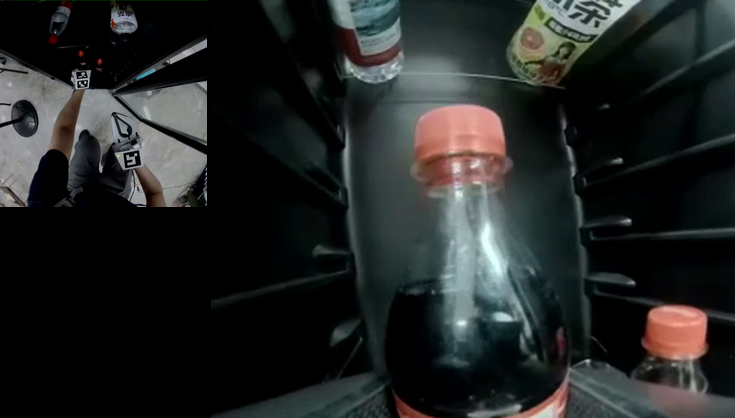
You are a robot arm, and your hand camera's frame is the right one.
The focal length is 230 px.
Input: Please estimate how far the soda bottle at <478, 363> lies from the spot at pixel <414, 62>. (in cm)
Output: Around 32.6 centimetres.
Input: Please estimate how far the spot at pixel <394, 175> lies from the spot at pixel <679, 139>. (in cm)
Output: Around 27.4 centimetres.
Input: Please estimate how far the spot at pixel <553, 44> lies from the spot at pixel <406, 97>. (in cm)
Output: Around 17.8 centimetres.
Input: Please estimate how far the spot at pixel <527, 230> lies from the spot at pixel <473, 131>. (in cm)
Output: Around 20.4 centimetres.
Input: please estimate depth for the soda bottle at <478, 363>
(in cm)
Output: That's 5.0 centimetres.
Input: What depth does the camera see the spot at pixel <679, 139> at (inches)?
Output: 6.1 inches.
